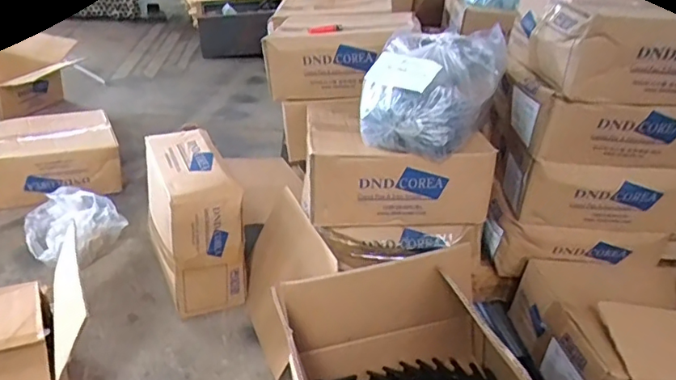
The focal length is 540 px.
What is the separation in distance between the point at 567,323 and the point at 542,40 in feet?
1.710

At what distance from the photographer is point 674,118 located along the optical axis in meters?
0.893

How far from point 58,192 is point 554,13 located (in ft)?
3.872

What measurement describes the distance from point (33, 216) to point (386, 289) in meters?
0.880

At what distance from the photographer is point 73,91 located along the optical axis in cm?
235.9

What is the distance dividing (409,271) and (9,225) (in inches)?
42.22

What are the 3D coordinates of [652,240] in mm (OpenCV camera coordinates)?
(561, 90, 965)

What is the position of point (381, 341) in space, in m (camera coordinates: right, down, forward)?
(0.073, 0.255, 0.910)

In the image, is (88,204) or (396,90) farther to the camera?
(88,204)

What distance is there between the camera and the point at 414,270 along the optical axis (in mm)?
868

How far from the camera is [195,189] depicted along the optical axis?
101.3 centimetres

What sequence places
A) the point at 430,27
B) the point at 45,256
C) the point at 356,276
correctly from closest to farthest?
the point at 356,276
the point at 45,256
the point at 430,27

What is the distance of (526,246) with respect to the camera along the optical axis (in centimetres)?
104.7

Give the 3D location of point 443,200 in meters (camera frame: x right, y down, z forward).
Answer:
(0.188, 0.019, 0.966)

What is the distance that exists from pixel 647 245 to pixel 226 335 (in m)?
0.818

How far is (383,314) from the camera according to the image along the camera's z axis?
0.919 meters

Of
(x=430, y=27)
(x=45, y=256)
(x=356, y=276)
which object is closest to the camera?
(x=356, y=276)

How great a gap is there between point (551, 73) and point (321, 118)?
17.82 inches

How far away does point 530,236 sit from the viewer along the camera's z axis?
3.381 feet

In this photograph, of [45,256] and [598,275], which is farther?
[45,256]

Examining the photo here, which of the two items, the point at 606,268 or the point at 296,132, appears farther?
the point at 296,132

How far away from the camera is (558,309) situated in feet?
2.977

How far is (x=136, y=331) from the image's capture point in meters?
1.076
